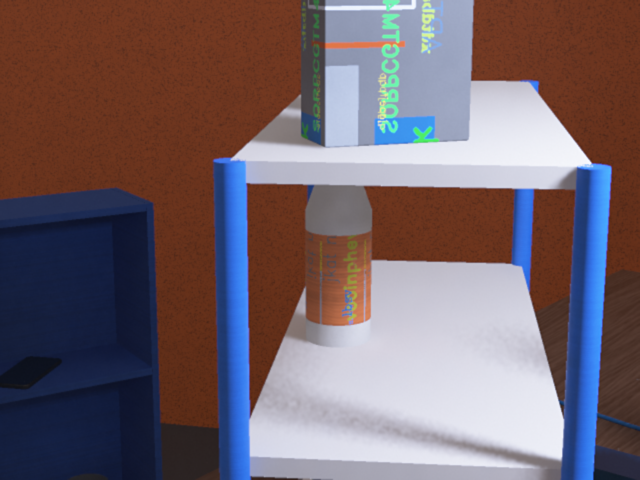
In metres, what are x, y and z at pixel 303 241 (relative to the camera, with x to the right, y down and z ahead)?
(-0.047, 0.004, 3.312)

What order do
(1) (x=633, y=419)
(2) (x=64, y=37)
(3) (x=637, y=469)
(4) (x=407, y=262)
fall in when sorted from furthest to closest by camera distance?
(2) (x=64, y=37)
(1) (x=633, y=419)
(4) (x=407, y=262)
(3) (x=637, y=469)

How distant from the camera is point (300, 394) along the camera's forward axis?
0.688 m

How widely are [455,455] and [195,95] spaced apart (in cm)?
276.7

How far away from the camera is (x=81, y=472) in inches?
90.96

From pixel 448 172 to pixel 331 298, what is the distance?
0.226 metres

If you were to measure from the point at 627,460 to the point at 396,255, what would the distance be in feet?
7.617

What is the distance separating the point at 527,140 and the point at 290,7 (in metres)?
2.610

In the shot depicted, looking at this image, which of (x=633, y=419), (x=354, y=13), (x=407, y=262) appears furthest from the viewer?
(x=633, y=419)

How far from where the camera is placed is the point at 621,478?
0.914 m

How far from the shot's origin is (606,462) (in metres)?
0.937

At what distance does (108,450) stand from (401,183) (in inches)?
74.22

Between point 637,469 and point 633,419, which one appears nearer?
point 637,469

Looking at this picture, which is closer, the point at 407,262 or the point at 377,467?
the point at 377,467

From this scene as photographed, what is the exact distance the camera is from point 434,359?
74.9 cm

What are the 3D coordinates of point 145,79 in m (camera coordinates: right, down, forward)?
(-0.495, -0.456, 3.311)

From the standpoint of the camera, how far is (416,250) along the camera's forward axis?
3.242 metres

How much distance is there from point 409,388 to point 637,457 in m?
0.334

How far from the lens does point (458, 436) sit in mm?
627

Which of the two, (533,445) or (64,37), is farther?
(64,37)

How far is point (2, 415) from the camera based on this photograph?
7.215ft

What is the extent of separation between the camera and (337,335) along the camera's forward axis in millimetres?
770

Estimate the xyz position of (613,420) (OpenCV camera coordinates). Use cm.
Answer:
(27.1, 16.6, 107.5)
